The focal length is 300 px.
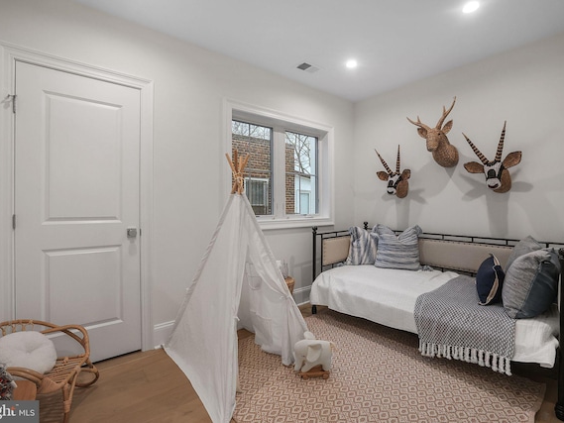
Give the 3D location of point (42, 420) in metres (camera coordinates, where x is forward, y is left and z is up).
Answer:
(1.66, 1.29, -1.13)

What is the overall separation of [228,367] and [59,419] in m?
0.94

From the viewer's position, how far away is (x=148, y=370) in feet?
7.09

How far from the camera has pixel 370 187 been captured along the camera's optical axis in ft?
12.7

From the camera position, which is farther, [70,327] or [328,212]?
[328,212]

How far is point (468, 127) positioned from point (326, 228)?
6.04ft

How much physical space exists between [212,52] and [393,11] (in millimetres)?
1555

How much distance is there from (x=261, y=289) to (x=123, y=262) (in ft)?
3.53

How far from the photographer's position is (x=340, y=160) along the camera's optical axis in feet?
12.8

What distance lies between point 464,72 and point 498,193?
4.15 feet

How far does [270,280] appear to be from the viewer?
2188 mm

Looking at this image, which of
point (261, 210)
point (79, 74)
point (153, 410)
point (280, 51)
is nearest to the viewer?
point (153, 410)

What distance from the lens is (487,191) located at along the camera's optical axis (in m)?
2.88

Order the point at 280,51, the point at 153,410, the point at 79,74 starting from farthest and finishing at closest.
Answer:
1. the point at 280,51
2. the point at 79,74
3. the point at 153,410

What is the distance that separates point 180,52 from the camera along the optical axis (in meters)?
2.61

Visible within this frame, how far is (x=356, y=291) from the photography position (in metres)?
2.69

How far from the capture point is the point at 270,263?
2174 millimetres

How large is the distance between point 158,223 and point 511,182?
3120mm

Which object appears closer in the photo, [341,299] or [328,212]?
[341,299]

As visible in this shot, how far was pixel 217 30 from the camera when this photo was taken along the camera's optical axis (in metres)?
2.47

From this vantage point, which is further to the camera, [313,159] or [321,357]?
[313,159]

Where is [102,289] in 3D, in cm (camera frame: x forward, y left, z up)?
(228, 133, -58)

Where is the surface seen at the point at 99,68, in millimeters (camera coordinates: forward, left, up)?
(2232, 1319, 1034)
